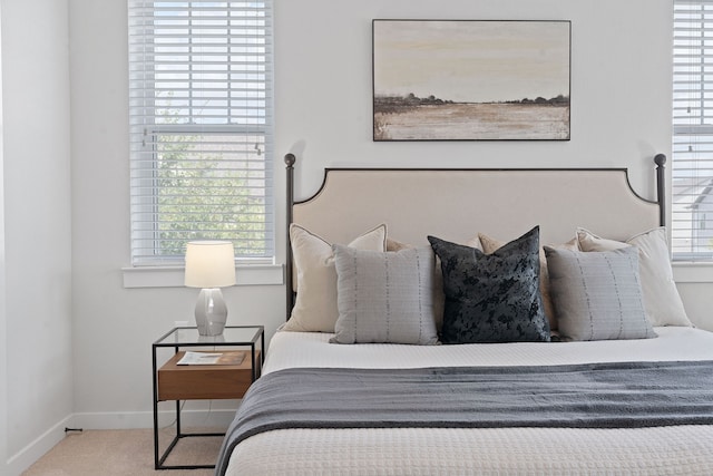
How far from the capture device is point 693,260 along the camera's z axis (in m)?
3.63

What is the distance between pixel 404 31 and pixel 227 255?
4.86 feet

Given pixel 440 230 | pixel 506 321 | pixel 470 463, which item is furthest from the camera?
pixel 440 230

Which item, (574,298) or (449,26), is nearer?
(574,298)

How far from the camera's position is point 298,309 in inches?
119

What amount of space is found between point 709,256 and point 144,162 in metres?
3.13

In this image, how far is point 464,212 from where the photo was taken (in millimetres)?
3424

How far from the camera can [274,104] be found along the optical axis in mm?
3467

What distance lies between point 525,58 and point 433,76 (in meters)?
0.50

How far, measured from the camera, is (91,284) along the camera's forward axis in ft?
11.3

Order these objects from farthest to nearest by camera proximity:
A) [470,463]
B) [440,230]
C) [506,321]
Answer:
[440,230] → [506,321] → [470,463]

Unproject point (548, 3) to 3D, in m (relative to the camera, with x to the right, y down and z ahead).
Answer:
(1.02, -1.25, 3.50)

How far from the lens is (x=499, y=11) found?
349 centimetres

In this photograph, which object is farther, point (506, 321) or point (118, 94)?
point (118, 94)

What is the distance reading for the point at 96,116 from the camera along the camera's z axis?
11.2 ft

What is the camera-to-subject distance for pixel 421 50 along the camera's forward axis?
345 cm

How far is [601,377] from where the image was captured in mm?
2119

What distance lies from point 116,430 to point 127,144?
59.0 inches

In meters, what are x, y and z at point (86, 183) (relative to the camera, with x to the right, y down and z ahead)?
(-1.41, -0.29, 3.43)

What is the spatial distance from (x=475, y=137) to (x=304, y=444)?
7.47ft

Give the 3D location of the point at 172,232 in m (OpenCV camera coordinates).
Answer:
(-0.98, -0.03, 3.50)

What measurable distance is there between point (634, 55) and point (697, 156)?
2.20 feet

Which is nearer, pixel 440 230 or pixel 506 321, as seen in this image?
pixel 506 321
